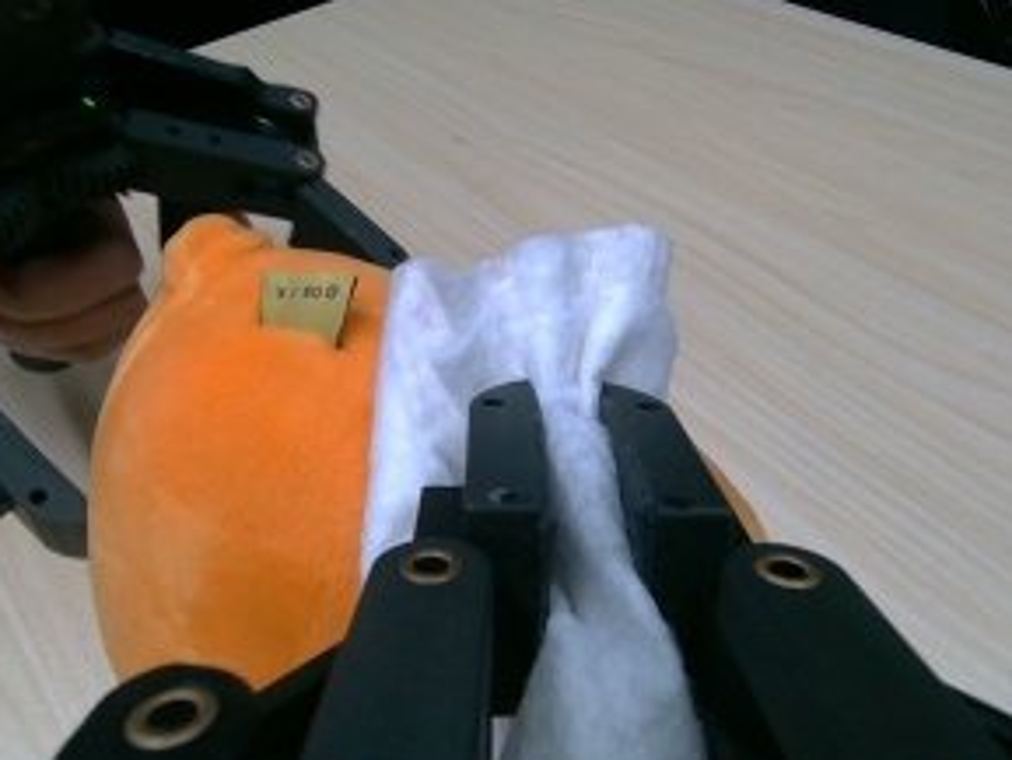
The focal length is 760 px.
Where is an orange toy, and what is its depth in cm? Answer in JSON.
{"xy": [218, 478], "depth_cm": 9.9}
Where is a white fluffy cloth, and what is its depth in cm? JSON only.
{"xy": [534, 313], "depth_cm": 12.6}
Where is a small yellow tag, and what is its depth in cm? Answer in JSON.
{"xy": [309, 302], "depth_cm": 12.1}
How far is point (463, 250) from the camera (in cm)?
32.7
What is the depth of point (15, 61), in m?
0.16
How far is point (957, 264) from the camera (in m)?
0.30
